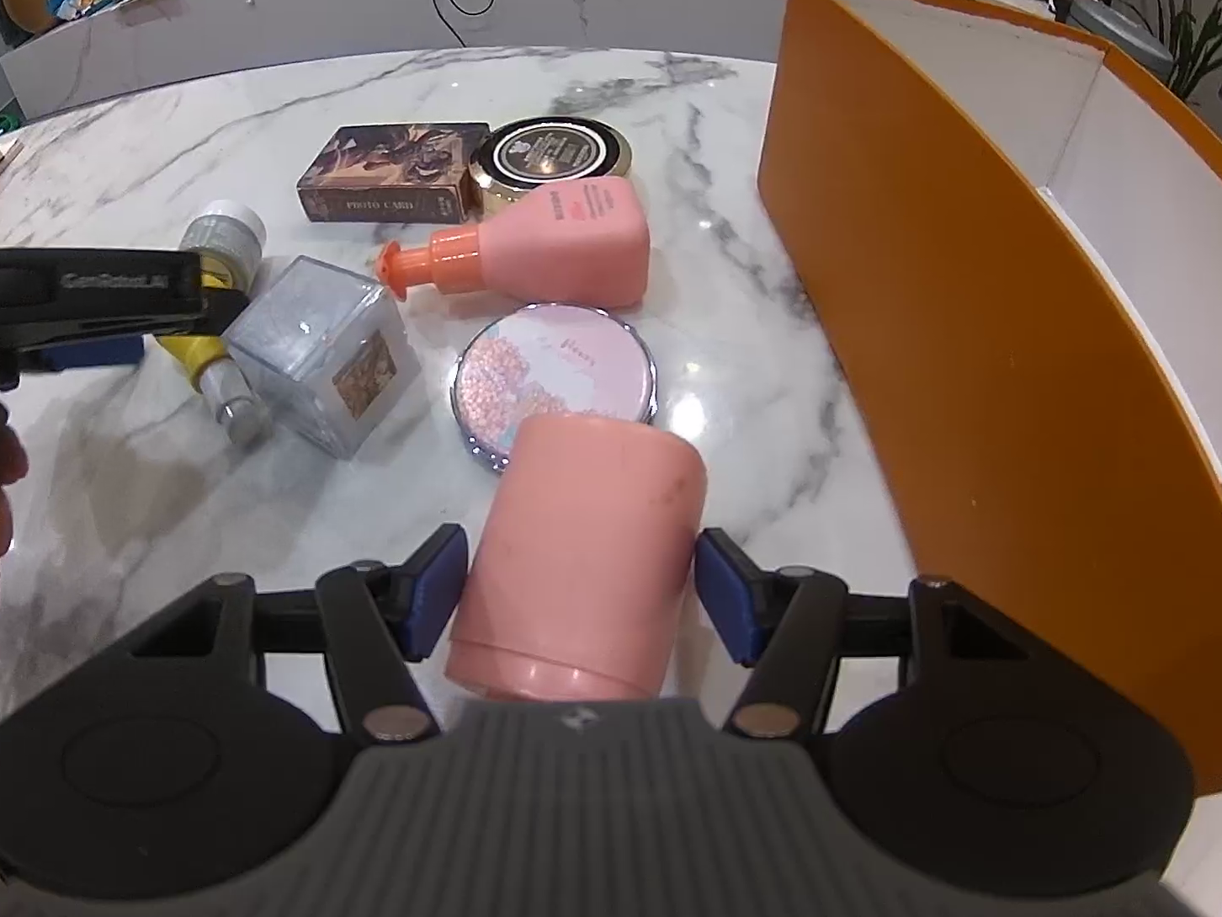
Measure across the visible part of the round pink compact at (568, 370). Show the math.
True size ≈ 7.0 cm
Edge pixels: (452, 408), (645, 346)
Size in the image = √((645 − 452)² + (408 − 346)²) = 203 px
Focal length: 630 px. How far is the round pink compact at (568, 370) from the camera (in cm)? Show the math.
Distance from the camera = focal length × true size / size in the image = 630 × 7.0 / 203 = 21.7 cm
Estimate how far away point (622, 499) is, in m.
0.112
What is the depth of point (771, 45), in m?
1.125
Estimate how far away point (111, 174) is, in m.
0.353
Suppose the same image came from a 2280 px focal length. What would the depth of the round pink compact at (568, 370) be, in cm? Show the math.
Distance from the camera = focal length × true size / size in the image = 2280 × 7.0 / 203 = 78.6 cm
